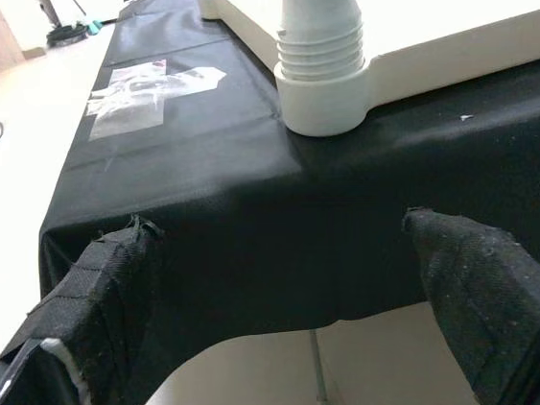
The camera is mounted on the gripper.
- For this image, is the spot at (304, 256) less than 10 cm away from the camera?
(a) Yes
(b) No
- b
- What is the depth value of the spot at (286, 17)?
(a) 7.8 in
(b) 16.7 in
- a
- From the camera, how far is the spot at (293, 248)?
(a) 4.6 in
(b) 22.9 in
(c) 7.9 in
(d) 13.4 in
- c
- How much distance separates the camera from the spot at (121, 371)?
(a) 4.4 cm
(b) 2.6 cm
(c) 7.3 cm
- c
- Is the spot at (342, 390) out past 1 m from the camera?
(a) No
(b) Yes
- a
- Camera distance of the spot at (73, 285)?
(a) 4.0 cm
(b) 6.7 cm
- b
